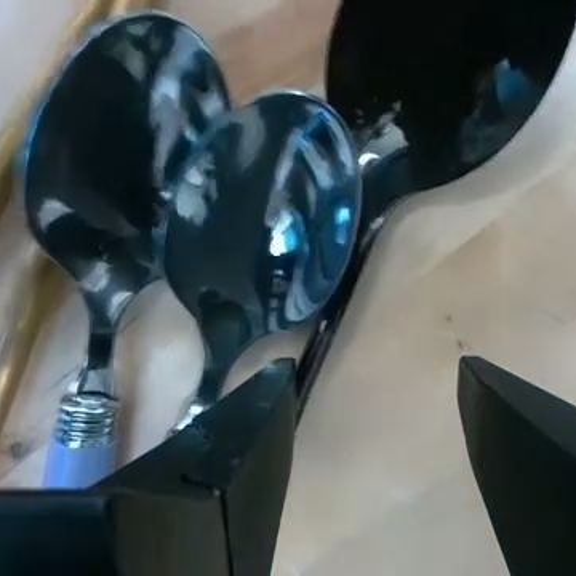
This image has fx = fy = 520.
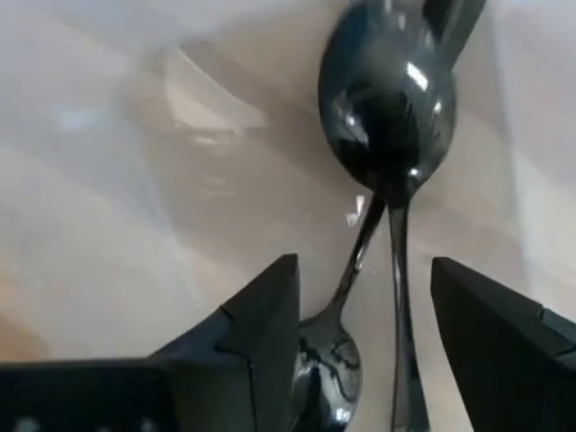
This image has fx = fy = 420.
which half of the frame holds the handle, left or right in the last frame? Right
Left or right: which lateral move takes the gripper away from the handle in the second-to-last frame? Right
